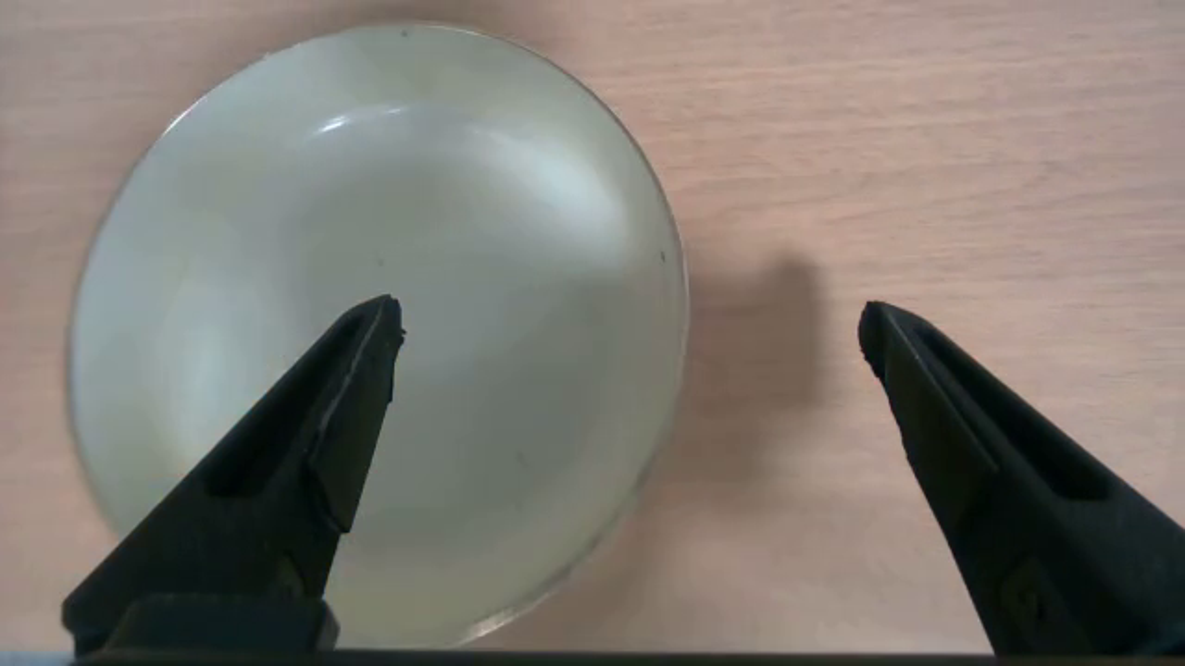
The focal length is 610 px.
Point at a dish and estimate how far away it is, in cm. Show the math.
Pixel: (426, 221)
Edges: (121, 193), (654, 455)
Span in the image = sqrt((654 - 121)**2 + (455 - 193)**2) = 594 px
Actual span ~ 16.3 cm
Distance = focal length * actual span / span in the image = 610 * 16.3 / 594 = 16.7 cm
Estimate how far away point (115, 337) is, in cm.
16.1
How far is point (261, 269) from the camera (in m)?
0.176
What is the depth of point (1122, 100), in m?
0.165
